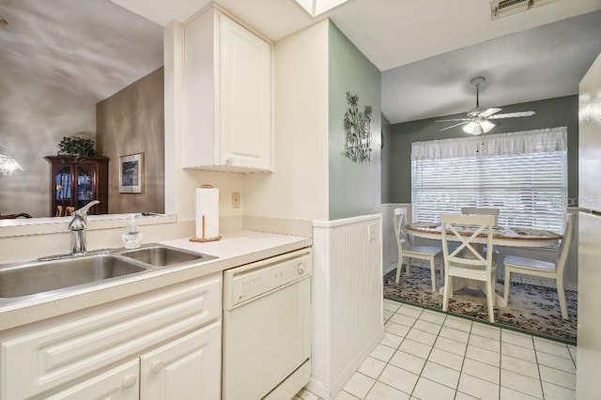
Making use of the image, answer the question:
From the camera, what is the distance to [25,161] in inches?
136

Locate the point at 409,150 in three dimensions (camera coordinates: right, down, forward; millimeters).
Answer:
(1950, -879, 4734)

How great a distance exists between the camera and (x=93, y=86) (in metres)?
3.48

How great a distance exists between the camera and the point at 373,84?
218cm

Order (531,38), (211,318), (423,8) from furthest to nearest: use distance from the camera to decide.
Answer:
(531,38), (423,8), (211,318)

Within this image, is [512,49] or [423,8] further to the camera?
[512,49]

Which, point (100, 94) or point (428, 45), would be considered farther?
point (100, 94)

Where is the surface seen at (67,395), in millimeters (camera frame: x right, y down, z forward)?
(-655, 550, 746)

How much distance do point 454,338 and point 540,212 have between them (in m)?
2.71

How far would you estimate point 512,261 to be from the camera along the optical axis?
2.89m

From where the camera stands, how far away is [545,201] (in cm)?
367

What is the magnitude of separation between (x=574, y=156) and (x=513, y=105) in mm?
1038

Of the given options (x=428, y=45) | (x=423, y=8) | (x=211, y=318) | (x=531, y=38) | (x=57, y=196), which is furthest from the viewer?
(x=57, y=196)

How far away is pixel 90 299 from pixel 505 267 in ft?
11.5

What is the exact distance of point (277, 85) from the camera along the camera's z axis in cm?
183

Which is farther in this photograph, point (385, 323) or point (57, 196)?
point (57, 196)

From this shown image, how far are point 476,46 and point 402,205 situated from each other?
2714 mm

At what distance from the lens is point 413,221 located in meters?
4.69

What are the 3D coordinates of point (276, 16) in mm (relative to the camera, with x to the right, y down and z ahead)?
(-142, -1091, 1578)

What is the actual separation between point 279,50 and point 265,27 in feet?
0.57

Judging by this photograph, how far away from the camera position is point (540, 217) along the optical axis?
3.70m

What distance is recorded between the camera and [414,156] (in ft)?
15.2

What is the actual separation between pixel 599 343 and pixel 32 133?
18.1 feet
